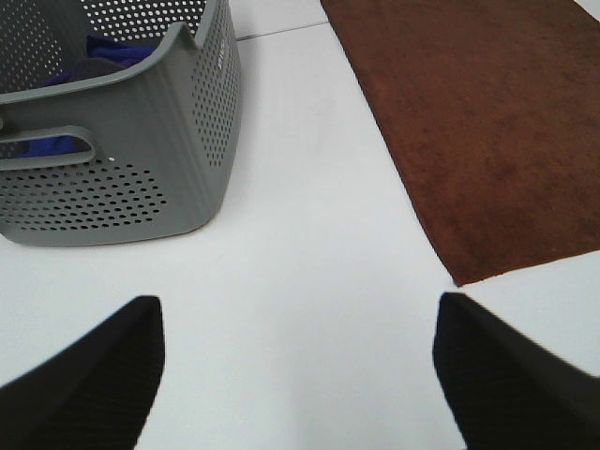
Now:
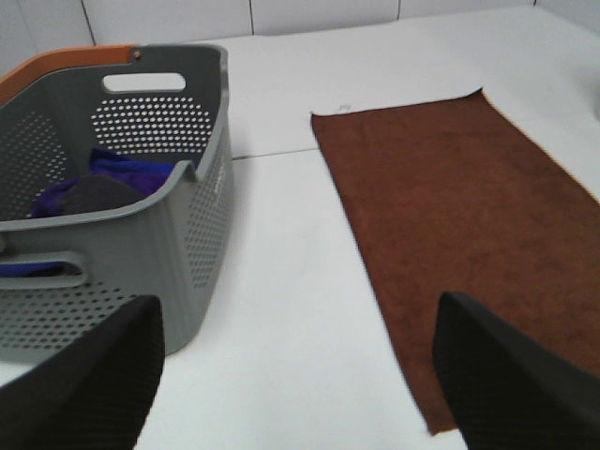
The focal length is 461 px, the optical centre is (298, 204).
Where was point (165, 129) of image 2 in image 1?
[160, 9]
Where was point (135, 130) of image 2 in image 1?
[128, 12]
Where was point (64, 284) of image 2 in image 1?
[73, 161]
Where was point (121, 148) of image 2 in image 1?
[117, 34]
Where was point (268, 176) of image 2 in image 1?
[277, 56]
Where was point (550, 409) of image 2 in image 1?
on the gripper
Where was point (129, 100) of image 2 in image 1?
out of view
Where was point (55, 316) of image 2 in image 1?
[73, 196]
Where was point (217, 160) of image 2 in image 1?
[218, 32]
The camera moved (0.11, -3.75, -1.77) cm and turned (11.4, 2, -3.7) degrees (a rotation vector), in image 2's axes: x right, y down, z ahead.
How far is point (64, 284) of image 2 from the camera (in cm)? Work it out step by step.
Match in image 1: (73, 161)
Lens distortion: small
Corrected for the turn = (73, 161) rotated by (-11.4, -2, 3.7) degrees = (53, 238)
Shift in y = 238 - 284 = -46 px
Pixels from centre = 238 - 204 = 34 px
Depth = (focal length * move down - pixels from centre * move ahead) / shift = (461 * (-3.75) - 34 * (-1.77)) / (-46) = (-1728.75 - (-60.18)) / (-46) = -1668.57 / (-46) = 36.3 cm
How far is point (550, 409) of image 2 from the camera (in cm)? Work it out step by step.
Match in image 1: it moves with the camera, so can't triangulate
Depth by eye: about 7.2 cm
